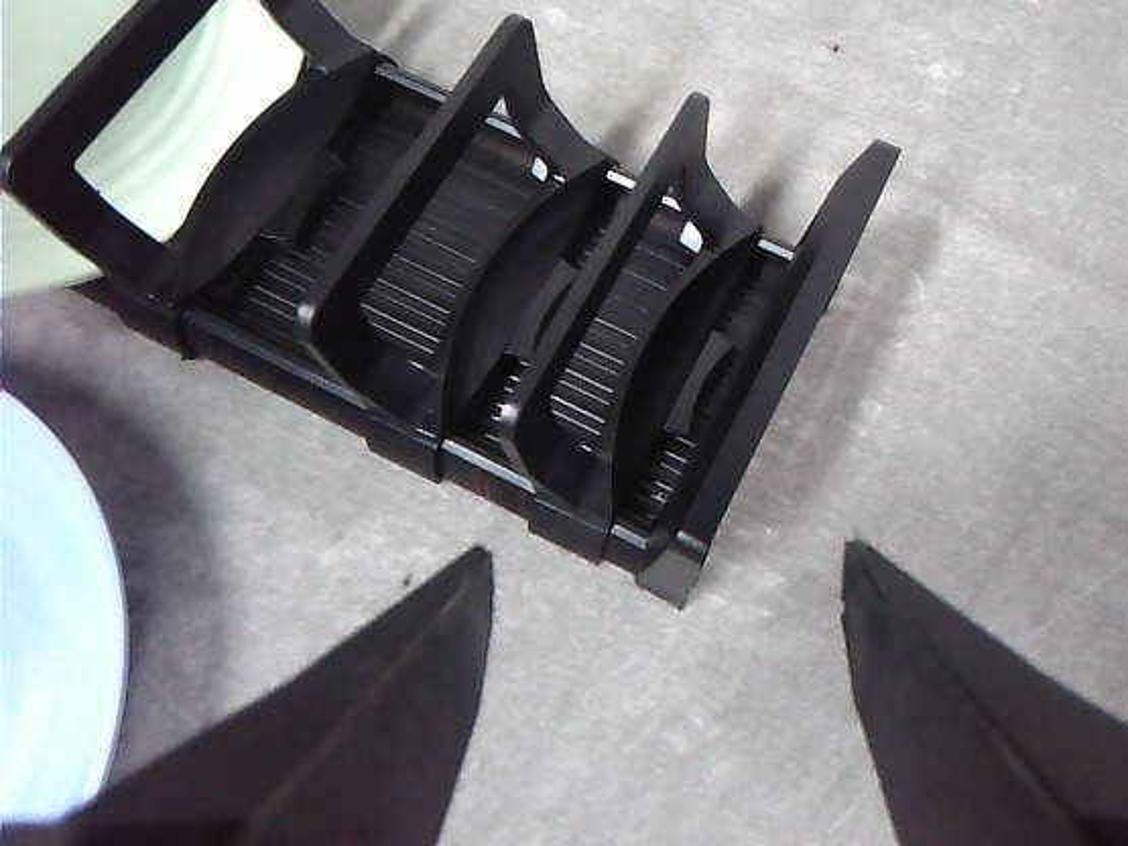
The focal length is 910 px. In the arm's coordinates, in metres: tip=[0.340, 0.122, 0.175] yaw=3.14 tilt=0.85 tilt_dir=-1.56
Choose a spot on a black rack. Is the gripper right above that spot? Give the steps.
Black rack: pixel (561, 336)
Where the gripper would land: (671, 707)
Gap right in the picture ≈ -0.025 m
Gap up in the picture ≈ 0.070 m
Picture right, in the arm's axes = (cos(yaw), sin(yaw)) = (cos(3.14), sin(3.14)) = (-1.000, 0.002)
Picture up, in the arm's axes = (-sin(yaw), cos(yaw)) = (-0.002, -1.000)
Move = gap right × picture right + gap up × picture up = -0.025 × (-1.000, 0.002) + 0.070 × (-0.002, -1.000) = (0.025, -0.070) m
Target = tip + move = (0.340, 0.122) + (0.025, -0.070) = (0.365, 0.052) m
Length of the move = √(0.025² + (-0.070)²) = 0.074 m
Lined up (within 0.02 m)? 0.074 ≥ 0.02, so no
